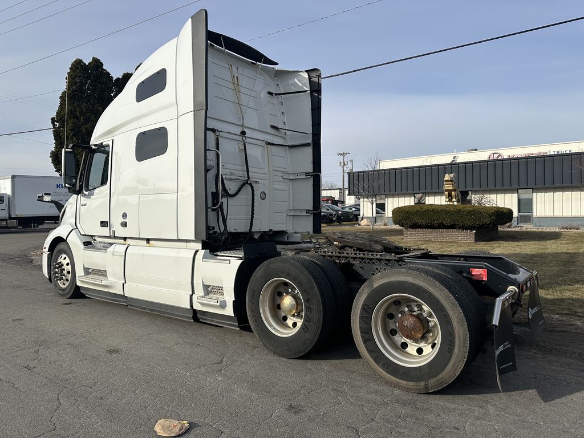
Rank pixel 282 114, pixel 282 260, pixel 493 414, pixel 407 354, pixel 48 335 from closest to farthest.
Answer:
pixel 493 414
pixel 407 354
pixel 282 260
pixel 48 335
pixel 282 114

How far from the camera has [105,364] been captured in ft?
15.1

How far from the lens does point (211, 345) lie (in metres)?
5.25

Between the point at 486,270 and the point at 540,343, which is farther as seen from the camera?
the point at 540,343

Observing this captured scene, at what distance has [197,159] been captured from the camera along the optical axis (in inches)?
219

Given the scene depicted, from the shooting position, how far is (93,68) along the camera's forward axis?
17.0 meters

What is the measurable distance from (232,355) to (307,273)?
131 centimetres

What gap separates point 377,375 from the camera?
4.23m

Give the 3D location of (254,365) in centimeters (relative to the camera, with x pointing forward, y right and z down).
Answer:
(455, -38, 151)

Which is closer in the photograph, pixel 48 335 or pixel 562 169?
pixel 48 335

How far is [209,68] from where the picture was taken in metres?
6.00

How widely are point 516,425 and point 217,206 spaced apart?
13.1 ft

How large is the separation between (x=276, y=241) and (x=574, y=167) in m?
22.3

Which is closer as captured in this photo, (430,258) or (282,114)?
(430,258)

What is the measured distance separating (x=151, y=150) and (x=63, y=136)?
13.0 meters

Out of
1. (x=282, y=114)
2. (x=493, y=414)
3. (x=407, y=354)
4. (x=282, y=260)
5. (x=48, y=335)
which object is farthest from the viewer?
(x=282, y=114)

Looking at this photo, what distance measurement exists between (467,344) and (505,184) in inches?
961

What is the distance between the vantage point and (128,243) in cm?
691

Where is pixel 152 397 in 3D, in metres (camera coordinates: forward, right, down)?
(3.78, -1.19, 1.52)

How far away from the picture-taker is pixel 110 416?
3.43 metres

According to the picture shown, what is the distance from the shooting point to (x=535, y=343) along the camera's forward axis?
5148 millimetres

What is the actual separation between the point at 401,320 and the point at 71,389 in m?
3.02

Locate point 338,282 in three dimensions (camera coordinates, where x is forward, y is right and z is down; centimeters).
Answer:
(460, 48, 66)
